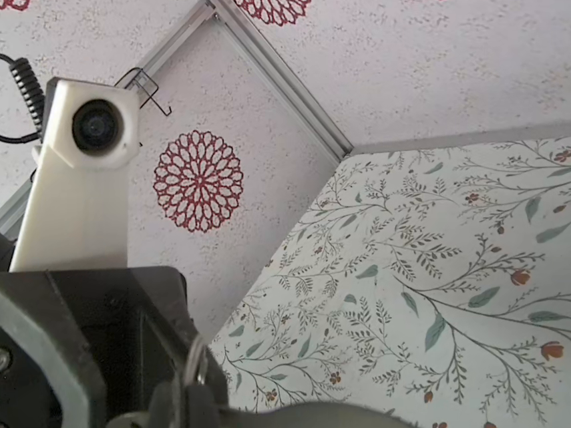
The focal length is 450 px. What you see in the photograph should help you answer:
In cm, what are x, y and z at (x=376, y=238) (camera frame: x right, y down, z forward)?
(11.1, 2.6, 64.3)

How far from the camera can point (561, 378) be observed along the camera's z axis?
0.398 metres

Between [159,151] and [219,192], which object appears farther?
[219,192]

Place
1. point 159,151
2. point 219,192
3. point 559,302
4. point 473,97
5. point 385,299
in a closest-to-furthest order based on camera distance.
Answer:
1. point 559,302
2. point 385,299
3. point 473,97
4. point 159,151
5. point 219,192

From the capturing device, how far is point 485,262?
20.05 inches

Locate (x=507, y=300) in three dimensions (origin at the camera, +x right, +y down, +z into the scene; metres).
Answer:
(0.188, 0.067, 0.469)

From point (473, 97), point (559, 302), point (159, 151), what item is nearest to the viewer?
point (559, 302)

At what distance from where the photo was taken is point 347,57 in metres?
0.714

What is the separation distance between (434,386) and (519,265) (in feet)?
0.436

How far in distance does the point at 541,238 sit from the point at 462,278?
76 millimetres

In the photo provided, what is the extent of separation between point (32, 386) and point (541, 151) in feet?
1.861

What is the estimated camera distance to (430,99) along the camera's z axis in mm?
689

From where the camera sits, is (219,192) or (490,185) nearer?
(490,185)

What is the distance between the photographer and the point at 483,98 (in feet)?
2.082

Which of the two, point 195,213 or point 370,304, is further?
point 195,213

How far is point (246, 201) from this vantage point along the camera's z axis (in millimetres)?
833

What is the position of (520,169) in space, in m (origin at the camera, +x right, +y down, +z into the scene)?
(0.248, -0.051, 0.563)

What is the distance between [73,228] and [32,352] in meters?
0.063

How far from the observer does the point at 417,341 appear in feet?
1.629

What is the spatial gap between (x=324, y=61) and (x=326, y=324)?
1.303ft

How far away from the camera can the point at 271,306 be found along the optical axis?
0.691 m

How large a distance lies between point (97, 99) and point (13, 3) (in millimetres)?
619

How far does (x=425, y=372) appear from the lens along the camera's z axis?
469mm
